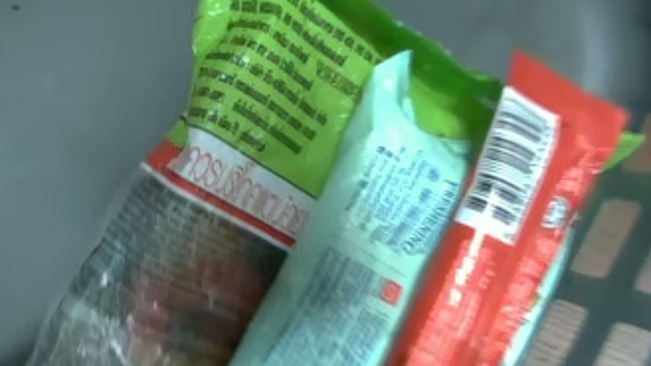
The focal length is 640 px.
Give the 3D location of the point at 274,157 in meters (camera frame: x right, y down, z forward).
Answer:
(-0.013, -0.006, 0.160)

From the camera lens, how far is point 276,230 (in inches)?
6.44

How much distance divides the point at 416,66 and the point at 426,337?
6.7 cm

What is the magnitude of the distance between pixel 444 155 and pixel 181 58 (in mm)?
79

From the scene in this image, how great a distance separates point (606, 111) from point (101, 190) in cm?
13.2

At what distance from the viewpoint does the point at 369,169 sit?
0.488 feet

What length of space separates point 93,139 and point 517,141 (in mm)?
110

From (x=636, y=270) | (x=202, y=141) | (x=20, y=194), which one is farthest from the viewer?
(x=636, y=270)

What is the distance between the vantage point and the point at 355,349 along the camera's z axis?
15.1 centimetres

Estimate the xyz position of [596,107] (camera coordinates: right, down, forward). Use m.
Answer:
(0.064, -0.018, 0.162)

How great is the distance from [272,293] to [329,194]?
0.027 metres

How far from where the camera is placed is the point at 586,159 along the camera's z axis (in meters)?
0.160

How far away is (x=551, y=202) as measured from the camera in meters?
0.156

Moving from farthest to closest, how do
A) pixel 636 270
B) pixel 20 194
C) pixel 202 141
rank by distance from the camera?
pixel 636 270 → pixel 20 194 → pixel 202 141

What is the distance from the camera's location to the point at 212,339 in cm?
16.0

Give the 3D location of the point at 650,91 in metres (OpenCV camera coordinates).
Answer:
(0.103, -0.028, 0.217)

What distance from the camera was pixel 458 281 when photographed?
15.0 cm

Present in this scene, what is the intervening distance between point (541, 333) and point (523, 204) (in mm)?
72

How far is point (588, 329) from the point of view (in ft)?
0.637

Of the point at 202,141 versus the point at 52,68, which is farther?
the point at 52,68

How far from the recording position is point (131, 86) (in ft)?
0.582

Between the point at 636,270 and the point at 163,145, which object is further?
the point at 636,270
